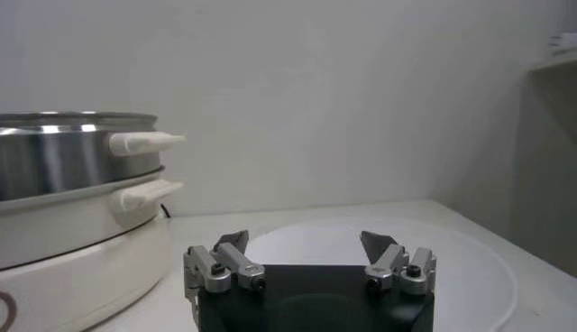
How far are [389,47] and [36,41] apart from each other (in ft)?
2.62

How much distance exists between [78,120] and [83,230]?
10.7 centimetres

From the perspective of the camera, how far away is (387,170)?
686 millimetres

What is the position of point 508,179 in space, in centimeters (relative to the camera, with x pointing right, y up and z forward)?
(50.7, -2.8, 68.6)

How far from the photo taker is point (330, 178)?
2.268 ft

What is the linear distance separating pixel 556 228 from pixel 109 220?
0.92 m

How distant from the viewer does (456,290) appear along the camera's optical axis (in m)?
0.31

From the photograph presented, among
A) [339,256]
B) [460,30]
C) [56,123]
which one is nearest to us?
[56,123]

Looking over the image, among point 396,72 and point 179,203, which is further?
point 179,203

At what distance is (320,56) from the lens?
0.64 meters

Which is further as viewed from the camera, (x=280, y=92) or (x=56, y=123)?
(x=280, y=92)

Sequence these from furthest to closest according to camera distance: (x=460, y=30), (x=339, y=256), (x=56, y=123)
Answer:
(x=460, y=30)
(x=339, y=256)
(x=56, y=123)

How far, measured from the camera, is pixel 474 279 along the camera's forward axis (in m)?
0.31

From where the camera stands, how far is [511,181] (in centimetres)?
68.7

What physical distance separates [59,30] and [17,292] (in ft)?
2.15

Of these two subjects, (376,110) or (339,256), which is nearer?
(339,256)

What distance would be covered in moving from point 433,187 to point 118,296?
2.127 ft

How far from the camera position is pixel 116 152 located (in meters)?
0.31

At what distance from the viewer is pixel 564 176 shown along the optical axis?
0.68 meters

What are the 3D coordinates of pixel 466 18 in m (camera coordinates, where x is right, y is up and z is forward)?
(0.373, 0.317, 0.624)

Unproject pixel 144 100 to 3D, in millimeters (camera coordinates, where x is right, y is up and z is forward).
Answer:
(-342, 155, 683)

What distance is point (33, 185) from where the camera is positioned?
25.7cm

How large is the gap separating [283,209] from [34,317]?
48.8cm
